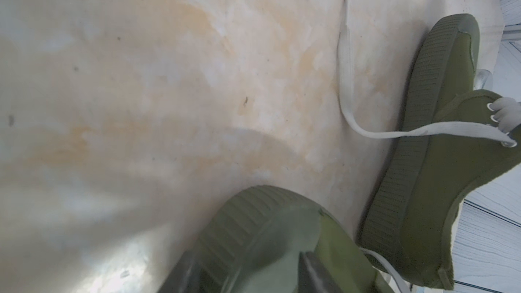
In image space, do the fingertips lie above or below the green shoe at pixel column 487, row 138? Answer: below
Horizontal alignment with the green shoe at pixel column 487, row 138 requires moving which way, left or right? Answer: right
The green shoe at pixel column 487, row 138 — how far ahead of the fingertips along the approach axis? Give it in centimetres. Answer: ~10.1 centimetres
